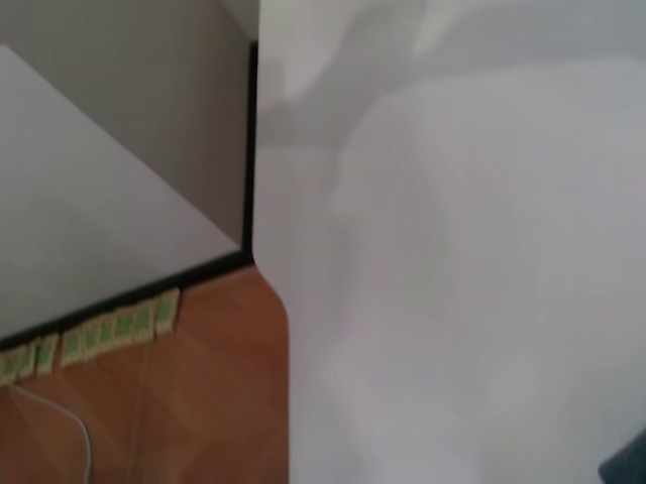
Relative to the camera, is the spot at <347, 107> farther off than the spot at <487, 441>?

yes

Find the depth of the spot at <492, 398>. Answer in centimetres.

Looks like 22.7 centimeters.

Please tell me the depth of the spot at <316, 384> as seen from the camera. Answer in centimetres.

Close to 26.8 centimeters.

